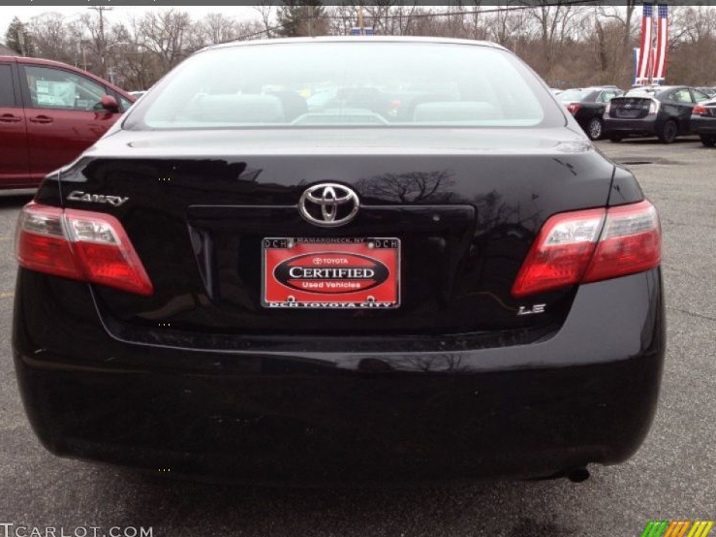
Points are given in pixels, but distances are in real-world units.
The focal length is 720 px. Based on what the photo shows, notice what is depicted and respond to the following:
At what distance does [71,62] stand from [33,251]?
75951mm

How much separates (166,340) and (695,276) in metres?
4.40

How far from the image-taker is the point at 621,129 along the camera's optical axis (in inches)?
718

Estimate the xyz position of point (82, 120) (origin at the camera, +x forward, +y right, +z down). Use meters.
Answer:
(8.13, -3.13, -1.68)

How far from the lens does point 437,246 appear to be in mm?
1681

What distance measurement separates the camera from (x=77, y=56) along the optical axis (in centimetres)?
7087

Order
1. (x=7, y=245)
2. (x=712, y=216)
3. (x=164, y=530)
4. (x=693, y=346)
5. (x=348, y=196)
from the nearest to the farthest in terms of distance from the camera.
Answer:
(x=348, y=196) → (x=164, y=530) → (x=693, y=346) → (x=7, y=245) → (x=712, y=216)

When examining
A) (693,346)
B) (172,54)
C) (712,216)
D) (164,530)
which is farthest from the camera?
(172,54)

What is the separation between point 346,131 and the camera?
1.98 meters

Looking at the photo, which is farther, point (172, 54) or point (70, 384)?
point (172, 54)

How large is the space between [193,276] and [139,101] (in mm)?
1005

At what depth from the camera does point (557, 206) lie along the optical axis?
1704 millimetres

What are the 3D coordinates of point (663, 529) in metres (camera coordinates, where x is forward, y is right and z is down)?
(2.11, 0.90, 0.77)

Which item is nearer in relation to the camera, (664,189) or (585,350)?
(585,350)

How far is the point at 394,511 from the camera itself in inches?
85.7

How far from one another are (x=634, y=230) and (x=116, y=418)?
135 cm

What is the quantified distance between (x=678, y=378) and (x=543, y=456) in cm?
180

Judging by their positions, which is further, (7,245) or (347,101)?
(7,245)

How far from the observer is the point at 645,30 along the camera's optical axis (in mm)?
27499

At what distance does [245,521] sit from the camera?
212cm

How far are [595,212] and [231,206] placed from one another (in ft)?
2.87

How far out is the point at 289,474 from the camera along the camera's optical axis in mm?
1726

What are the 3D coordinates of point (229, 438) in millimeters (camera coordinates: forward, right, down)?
(1701, -308, 406)
